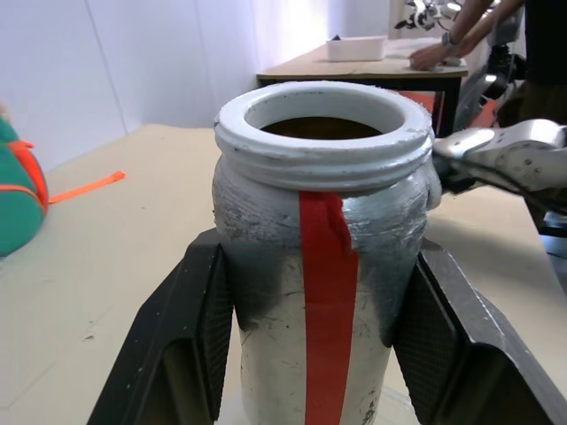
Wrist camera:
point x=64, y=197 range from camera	22in
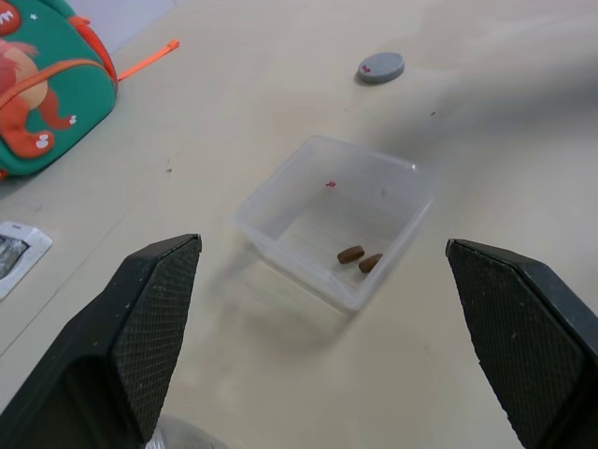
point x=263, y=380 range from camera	9in
